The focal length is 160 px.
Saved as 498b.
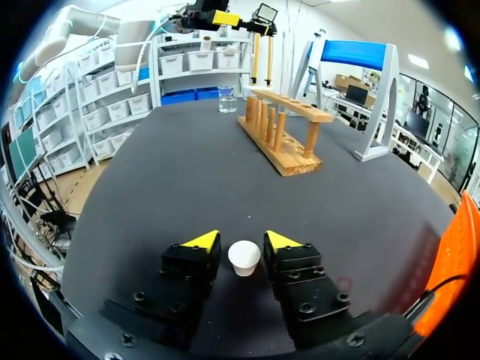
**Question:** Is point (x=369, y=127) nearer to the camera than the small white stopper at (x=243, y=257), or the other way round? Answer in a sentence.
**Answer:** Of the two, the small white stopper at (x=243, y=257) and point (x=369, y=127), the one nearest the camera is the small white stopper at (x=243, y=257).

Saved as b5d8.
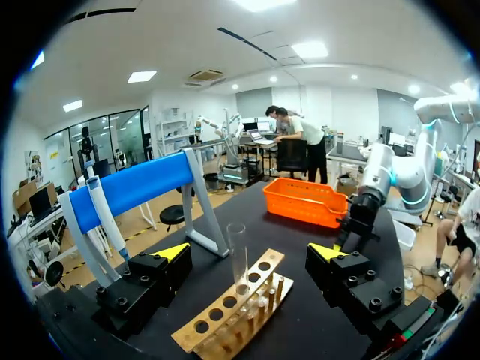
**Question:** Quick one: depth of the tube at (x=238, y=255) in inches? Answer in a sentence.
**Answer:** In this image, the depth of the tube at (x=238, y=255) is roughly 6.8 inches.

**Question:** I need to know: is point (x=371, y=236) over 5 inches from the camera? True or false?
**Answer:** true

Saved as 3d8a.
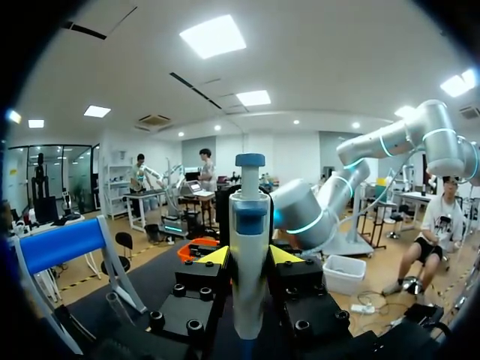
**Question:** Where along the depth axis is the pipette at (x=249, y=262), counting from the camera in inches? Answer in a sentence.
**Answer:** Measured from the camera, the pipette at (x=249, y=262) is 3.8 inches away.

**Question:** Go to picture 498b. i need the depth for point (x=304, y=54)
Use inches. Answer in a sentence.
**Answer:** In camera coordinates, point (x=304, y=54) has a depth of 14.0 inches.

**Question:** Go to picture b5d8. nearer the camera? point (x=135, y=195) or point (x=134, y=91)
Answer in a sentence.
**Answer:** Checking point (x=135, y=195) against point (x=134, y=91), the one with less depth is point (x=135, y=195).

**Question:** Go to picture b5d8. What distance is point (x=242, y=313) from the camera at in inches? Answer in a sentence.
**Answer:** Looking through the camera, point (x=242, y=313) is about 7.9 inches away.

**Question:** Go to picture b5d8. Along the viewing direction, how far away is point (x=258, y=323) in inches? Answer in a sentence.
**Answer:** The estimated depth of point (x=258, y=323) from the camera is 7.8 inches.

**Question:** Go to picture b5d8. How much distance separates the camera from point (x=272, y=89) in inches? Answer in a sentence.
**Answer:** The distance between the lens and point (x=272, y=89) is 193.8 inches.

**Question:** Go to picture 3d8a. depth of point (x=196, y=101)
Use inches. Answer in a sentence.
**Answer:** Measured from the camera, point (x=196, y=101) is 111.3 inches away.

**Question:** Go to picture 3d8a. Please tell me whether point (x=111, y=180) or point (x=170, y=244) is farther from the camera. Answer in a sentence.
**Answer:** Between point (x=170, y=244) and point (x=111, y=180), the one that lies farther from the camera is point (x=111, y=180).

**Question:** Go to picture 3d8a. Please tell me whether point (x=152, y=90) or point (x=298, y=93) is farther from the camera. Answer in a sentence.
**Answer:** Between point (x=152, y=90) and point (x=298, y=93), the object deeper in the scene is point (x=298, y=93).

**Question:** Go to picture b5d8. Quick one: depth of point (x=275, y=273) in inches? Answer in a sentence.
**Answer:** From where the picture was taken, point (x=275, y=273) is about 12.0 inches away.

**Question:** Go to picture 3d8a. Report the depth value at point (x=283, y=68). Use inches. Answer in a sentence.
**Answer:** From where the picture was taken, point (x=283, y=68) is about 70.4 inches away.

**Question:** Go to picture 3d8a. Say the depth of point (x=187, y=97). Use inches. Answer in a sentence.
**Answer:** Measured from the camera, point (x=187, y=97) is 102.0 inches away.

